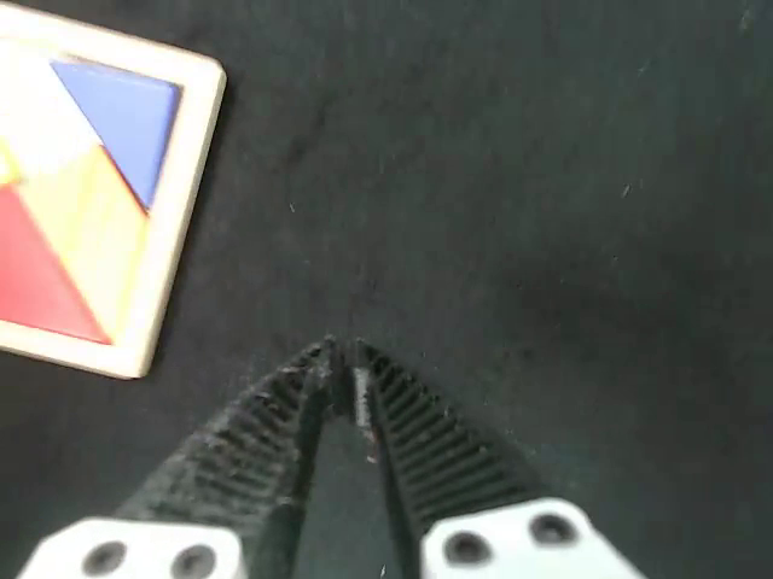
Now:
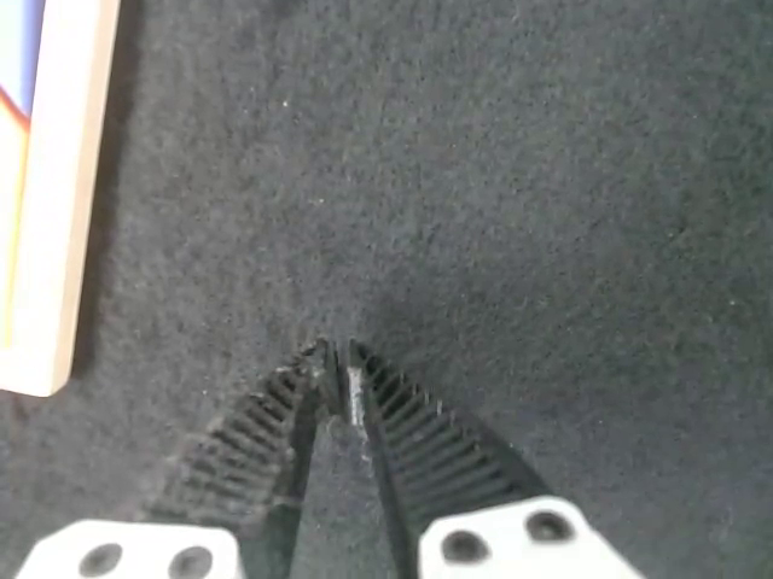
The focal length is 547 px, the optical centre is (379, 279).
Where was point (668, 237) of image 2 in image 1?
[504, 276]
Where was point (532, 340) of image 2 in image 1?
[429, 339]
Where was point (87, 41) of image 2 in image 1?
[176, 165]
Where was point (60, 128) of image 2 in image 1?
[156, 211]
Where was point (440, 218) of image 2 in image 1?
[372, 265]
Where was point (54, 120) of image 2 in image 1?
[153, 206]
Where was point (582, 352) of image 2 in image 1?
[460, 347]
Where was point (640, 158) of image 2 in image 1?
[484, 231]
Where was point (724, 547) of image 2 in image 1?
[564, 483]
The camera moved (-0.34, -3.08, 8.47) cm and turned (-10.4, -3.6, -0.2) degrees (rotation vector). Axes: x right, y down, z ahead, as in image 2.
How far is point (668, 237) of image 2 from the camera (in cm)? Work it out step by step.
Same point in image 1: (504, 276)
Lens distortion: small
With the camera's turn undone = (504, 276) rotated by (10.4, 3.6, 0.2) degrees = (544, 175)
Disparity in x = 544 - 668 = -124 px
Pixels from centre = 544 - 379 = 165 px
Depth = (focal length * move right - pixels from centre * move ahead) / disparity = (547 * (-0.34) - 165 * 8.47) / (-124) = (-185.98 - 1397.55) / (-124) = -1583.53 / (-124) = 12.8 cm
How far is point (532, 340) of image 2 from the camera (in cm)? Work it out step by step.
Same point in image 1: (429, 339)
Lens distortion: small
With the camera's turn undone = (429, 339) rotated by (10.4, 3.6, 0.2) degrees = (464, 240)
Disparity in y = 240 - 340 = -100 px
Pixels from centre = 240 - 279 = -39 px
Depth = (focal length * move down - pixels from centre * move ahead) / disparity = (547 * (-3.08) - (-39) * 8.47) / (-100) = (-1684.76 - (-330.33)) / (-100) = -1354.43 / (-100) = 13.5 cm
